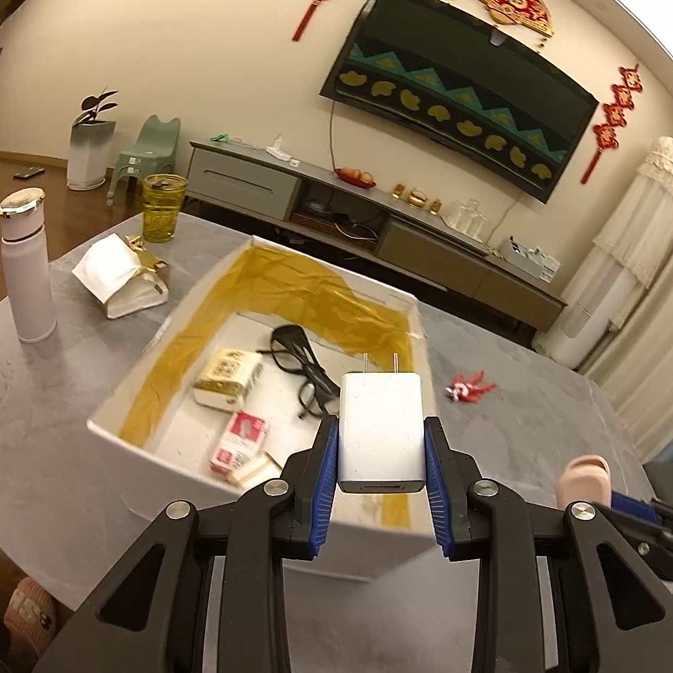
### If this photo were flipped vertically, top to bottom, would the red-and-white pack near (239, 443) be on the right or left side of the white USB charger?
Left

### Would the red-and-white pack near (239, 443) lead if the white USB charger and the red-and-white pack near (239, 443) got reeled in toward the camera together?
No

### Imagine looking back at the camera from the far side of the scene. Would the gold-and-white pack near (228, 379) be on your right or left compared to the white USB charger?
Right

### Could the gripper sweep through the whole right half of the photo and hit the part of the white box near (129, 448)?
No

